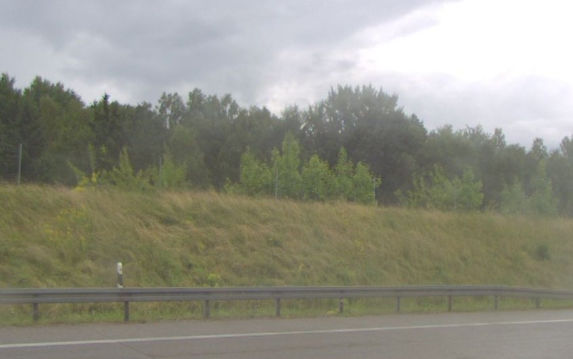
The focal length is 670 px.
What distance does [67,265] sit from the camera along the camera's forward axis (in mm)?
18955

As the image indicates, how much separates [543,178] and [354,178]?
13.1 m

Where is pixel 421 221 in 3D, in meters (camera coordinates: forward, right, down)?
(29.51, 5.96, 1.79)

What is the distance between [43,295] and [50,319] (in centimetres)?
58

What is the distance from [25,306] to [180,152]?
141 ft

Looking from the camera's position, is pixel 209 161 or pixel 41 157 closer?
pixel 41 157

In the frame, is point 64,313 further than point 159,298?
No

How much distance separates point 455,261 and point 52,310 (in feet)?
57.4

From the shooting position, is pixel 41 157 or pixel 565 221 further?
pixel 41 157

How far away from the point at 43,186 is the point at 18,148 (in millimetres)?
42971

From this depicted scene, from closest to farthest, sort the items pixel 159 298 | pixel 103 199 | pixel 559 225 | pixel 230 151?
1. pixel 159 298
2. pixel 103 199
3. pixel 559 225
4. pixel 230 151

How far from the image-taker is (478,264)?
1078 inches

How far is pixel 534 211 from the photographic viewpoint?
3562 centimetres

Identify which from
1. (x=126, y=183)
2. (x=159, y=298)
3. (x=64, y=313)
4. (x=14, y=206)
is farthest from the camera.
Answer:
(x=126, y=183)

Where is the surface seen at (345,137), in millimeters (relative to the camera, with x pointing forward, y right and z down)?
(68647, 5956, -3945)

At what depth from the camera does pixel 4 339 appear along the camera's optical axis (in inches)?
431

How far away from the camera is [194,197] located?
25111mm

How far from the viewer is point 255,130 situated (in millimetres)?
66447

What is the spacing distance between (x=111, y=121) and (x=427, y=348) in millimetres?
53988

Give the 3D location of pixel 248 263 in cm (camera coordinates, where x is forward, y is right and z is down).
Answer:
(2229, -126, 270)

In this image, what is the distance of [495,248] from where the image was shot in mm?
29624

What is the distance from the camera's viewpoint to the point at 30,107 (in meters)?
64.1

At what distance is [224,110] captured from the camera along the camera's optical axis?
77.4 m
